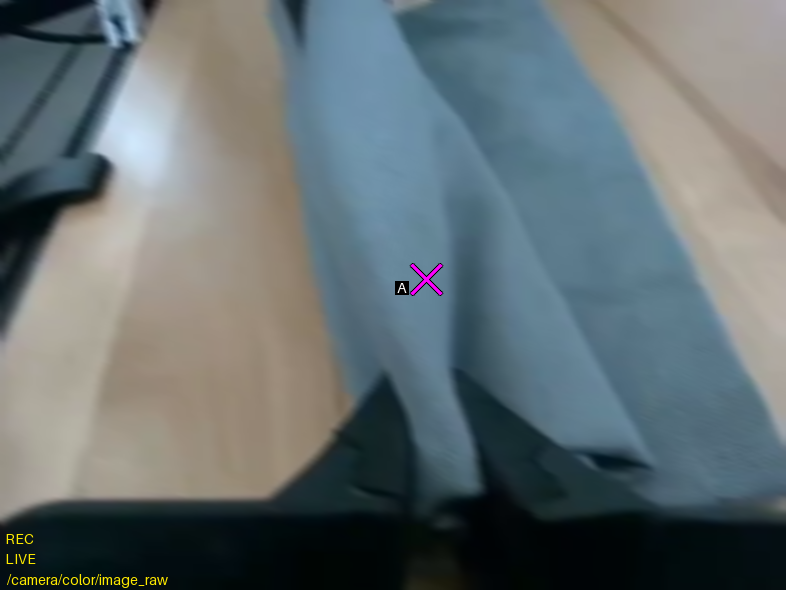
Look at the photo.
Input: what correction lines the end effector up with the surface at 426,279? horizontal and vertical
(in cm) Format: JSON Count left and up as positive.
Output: {"left_cm": 0.1, "up_cm": 2.2}
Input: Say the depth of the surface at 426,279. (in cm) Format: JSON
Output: {"estimate_cm": 10.5}
